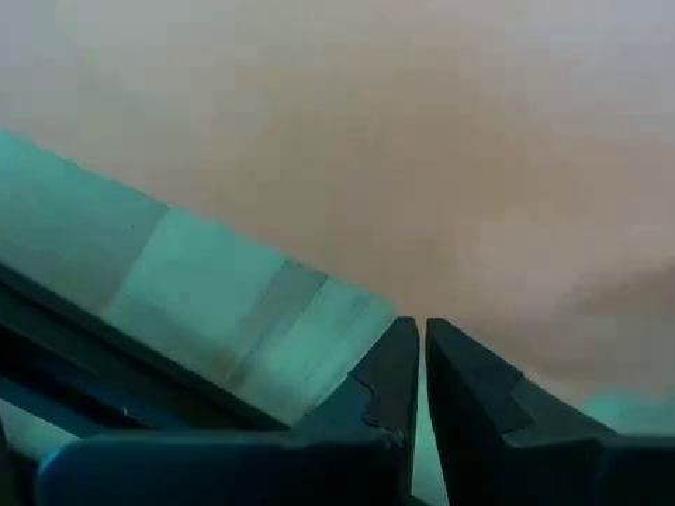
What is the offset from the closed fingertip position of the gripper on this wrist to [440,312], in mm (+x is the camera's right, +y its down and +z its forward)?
(15, 0, 40)

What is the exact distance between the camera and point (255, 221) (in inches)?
5.46

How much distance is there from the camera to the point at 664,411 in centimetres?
16.2

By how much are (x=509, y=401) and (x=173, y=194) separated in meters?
0.109

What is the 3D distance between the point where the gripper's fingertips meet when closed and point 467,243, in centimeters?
4.6

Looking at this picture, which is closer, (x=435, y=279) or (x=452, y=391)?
(x=452, y=391)

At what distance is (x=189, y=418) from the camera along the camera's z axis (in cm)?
14.2

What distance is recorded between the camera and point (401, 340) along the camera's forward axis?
0.291 ft

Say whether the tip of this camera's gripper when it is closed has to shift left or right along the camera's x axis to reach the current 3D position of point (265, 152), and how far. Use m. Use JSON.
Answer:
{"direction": "left", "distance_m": 0.039}

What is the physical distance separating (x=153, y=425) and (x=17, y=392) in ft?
0.129

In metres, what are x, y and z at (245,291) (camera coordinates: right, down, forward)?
(-0.028, 0.012, 0.145)

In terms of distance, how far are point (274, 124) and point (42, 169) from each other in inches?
2.61

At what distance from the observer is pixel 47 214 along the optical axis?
13.7 centimetres

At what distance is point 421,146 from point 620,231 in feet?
0.236

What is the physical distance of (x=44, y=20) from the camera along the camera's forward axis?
0.122 meters

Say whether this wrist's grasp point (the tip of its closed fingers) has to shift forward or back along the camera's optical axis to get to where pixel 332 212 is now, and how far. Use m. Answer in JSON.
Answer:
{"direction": "forward", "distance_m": 0.030}

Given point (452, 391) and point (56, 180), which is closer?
point (452, 391)

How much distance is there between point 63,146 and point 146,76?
3.1 centimetres

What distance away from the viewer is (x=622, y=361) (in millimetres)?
155

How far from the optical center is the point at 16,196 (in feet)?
0.445

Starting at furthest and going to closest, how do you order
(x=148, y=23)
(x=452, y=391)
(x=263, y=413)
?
(x=263, y=413) > (x=148, y=23) > (x=452, y=391)

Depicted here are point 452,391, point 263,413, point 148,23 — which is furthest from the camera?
point 263,413

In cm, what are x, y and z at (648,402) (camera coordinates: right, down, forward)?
(11.8, 5.7, 16.1)

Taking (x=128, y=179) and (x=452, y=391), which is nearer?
(x=452, y=391)

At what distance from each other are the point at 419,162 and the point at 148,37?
0.080 metres

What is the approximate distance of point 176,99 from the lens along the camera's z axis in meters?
0.128

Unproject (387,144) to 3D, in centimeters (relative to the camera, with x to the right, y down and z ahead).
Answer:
(1.5, -3.2, 13.2)
